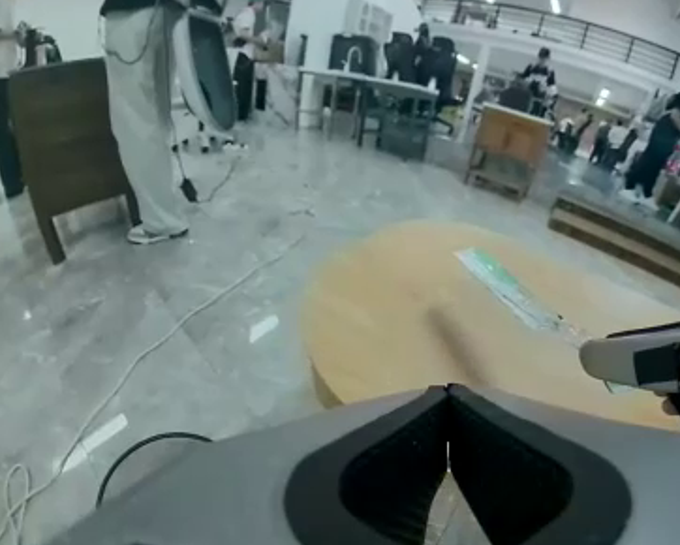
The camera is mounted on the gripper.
the point at [275, 194] z distance from camera: 1.75 m
the round wooden table at [389, 320] depth estimate: 0.34 m
the point at [387, 87] depth estimate: 2.53 m
the point at [348, 356] depth (from camera): 0.30 m
